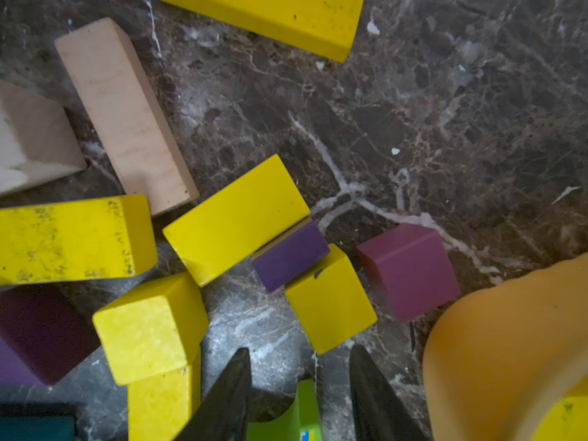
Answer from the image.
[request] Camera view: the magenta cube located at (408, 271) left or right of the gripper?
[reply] right
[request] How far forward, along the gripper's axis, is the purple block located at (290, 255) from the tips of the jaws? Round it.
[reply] 0.02 m
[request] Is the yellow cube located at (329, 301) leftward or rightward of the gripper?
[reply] right
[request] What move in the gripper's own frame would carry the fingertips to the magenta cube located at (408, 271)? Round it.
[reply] right by 0.05 m / up by 0.02 m / forward by 0.02 m
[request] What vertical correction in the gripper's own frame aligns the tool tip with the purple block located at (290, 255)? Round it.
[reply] up by 0.03 m
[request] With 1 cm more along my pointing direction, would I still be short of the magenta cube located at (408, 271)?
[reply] yes
